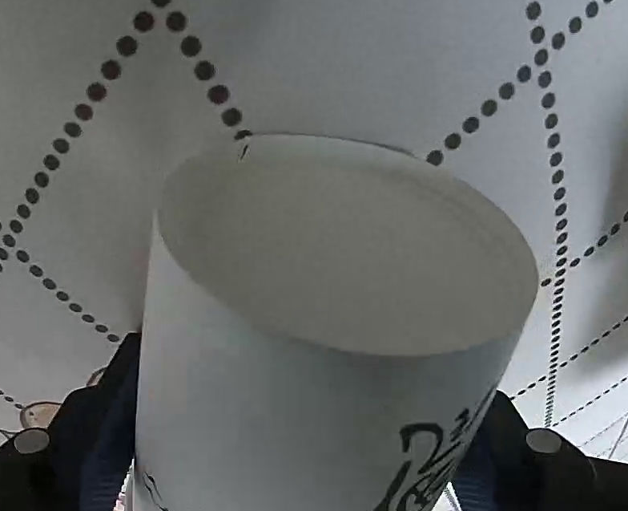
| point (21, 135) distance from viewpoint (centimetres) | 8.5 |
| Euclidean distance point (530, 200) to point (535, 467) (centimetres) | 6.2 |
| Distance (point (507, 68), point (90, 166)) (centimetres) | 8.6 |
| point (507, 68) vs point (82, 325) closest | point (507, 68) |
